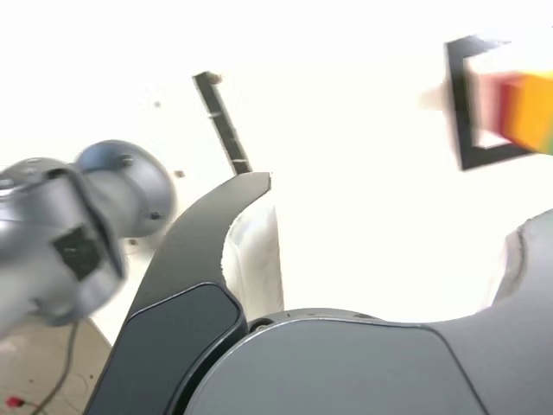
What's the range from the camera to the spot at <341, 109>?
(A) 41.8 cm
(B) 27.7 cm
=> (B)
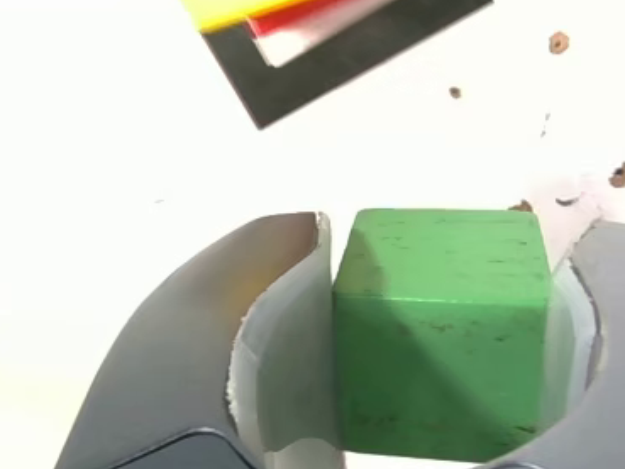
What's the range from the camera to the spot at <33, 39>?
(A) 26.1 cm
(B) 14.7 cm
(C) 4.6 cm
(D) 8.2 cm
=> (A)
